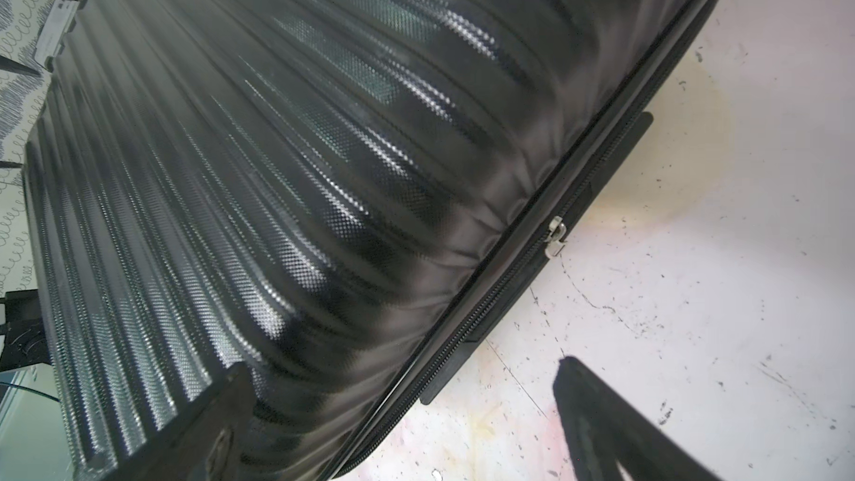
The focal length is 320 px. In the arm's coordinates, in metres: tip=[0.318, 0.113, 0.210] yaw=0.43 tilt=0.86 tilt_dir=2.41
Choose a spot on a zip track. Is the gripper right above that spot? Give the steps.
Zip track: at (479, 309)
Where the gripper would land: (500, 335)
Gap right in the picture ≈ 0.010 m (as if seen from straight overhead; perspective puts the point's pixel left of the landing spot)
Gap up in the picture ≈ 0.020 m
Picture right, in the arm's axes = (cos(yaw), sin(yaw)) = (cos(0.43), sin(0.43)) = (0.909, 0.417)
Picture up, in the arm's axes = (-sin(yaw), cos(yaw)) = (-0.417, 0.909)
Move = gap right × picture right + gap up × picture up = 0.010 × (0.909, 0.417) + 0.020 × (-0.417, 0.909) = (0.001, 0.022) m
Goal = tip + move = (0.318, 0.113) + (0.001, 0.022) = (0.319, 0.135) m
Length of the move = √(0.001² + 0.022²) = 0.022 m
Lined up (within 0.02 m)? 0.022 ≥ 0.02, so no
